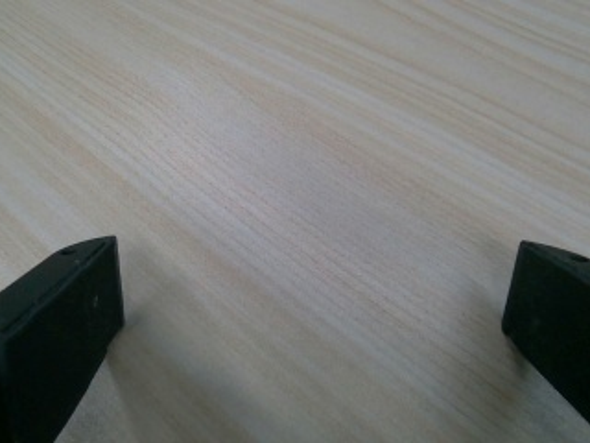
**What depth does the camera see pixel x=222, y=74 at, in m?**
0.132 meters

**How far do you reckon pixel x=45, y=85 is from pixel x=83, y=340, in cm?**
10.1 centimeters

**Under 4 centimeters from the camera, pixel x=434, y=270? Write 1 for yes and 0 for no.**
0

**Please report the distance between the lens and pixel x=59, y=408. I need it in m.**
0.058 meters

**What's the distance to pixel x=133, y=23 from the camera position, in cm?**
14.2 centimeters

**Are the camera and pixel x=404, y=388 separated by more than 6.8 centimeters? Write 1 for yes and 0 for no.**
1

